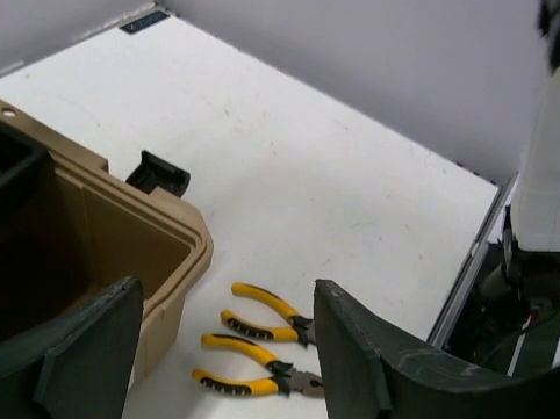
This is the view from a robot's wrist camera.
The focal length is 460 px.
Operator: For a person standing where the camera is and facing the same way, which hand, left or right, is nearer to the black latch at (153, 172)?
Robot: Left.
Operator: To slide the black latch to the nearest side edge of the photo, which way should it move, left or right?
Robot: Left.
